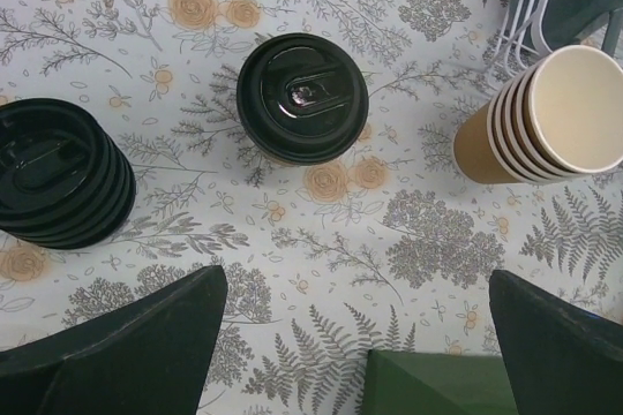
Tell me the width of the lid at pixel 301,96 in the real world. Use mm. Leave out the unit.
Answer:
86
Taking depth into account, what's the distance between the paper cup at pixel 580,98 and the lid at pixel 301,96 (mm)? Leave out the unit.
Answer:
188
